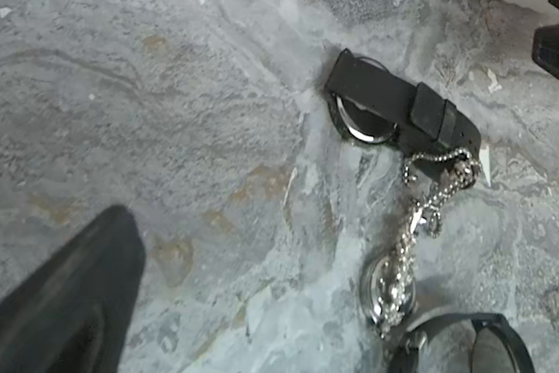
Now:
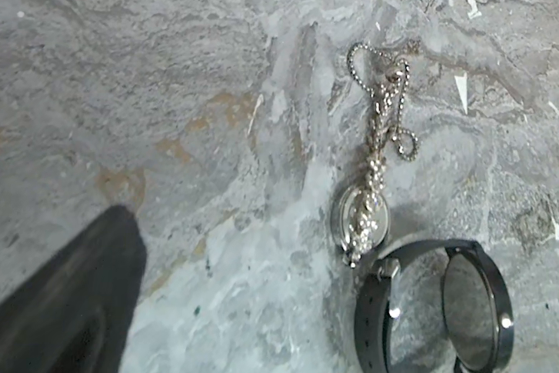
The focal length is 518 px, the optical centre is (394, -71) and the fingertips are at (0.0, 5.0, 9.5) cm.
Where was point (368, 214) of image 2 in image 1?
[398, 286]
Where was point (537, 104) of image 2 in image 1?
out of view
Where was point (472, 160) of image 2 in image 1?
[497, 233]
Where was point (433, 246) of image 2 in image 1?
[459, 319]
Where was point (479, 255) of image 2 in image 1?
[505, 329]
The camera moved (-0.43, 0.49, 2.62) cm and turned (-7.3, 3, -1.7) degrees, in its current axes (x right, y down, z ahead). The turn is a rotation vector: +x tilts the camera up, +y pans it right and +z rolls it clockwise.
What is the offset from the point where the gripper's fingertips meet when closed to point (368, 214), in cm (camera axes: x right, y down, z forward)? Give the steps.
Match in image 1: (398, 286)
Lens distortion: small, but non-square pixels can throw off triangulation
Estimated depth ~ 20.3 cm
Right of the camera ~ -1.0 cm
Down from the camera ~ 10.5 cm
From the fingertips = (right, down, depth) - fingertips = (-1.0, 10.5, 20.3) - (0.0, 5.0, 9.5) = (-1.0, 5.5, 10.8) cm
Between the fingers? no
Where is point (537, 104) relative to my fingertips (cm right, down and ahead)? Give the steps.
Match in image 1: out of view, so can't triangulate
Estimated depth ~ 31.1 cm
Right of the camera ~ 8.6 cm
Down from the camera ~ 9.9 cm
From the fingertips = (right, down, depth) - fingertips = (8.6, 9.9, 31.1) - (0.0, 5.0, 9.5) = (8.6, 4.9, 21.6) cm
Between the fingers? no
